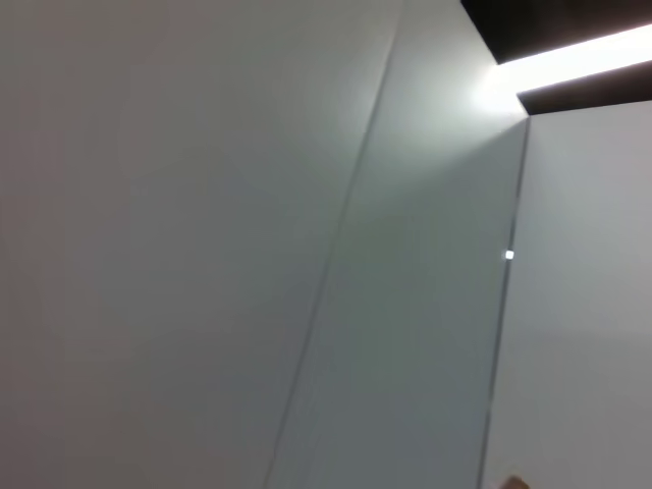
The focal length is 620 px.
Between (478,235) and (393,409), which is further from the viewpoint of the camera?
(478,235)

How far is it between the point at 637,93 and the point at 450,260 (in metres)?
1.611

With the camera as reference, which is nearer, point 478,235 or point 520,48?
point 478,235

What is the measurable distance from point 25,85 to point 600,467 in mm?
767

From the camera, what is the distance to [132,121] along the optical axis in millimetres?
499

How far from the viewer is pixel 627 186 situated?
972 mm

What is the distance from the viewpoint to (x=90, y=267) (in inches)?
18.52

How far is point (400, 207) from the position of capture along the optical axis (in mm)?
796

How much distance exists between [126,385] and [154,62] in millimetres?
264

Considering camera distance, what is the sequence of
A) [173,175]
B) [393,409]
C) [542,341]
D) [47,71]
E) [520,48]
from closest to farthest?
[47,71]
[173,175]
[393,409]
[542,341]
[520,48]

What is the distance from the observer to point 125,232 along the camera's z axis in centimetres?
49.4

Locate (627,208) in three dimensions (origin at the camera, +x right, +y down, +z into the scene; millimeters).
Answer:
(468, -60, 953)

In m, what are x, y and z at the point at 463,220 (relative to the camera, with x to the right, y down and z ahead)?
(0.212, -0.040, 0.916)

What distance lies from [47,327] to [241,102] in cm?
27.2

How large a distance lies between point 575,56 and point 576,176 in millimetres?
202

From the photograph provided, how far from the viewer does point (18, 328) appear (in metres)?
0.432

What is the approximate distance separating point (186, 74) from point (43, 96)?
0.441ft

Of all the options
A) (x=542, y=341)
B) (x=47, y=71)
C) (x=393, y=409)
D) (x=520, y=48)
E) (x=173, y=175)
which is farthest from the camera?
(x=520, y=48)

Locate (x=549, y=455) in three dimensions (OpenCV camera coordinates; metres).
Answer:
(0.302, 0.274, 0.823)

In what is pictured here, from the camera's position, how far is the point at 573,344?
884 millimetres

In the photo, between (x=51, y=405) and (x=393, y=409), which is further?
(x=393, y=409)

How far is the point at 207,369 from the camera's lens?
55.9cm

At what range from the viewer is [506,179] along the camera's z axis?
104.0 cm
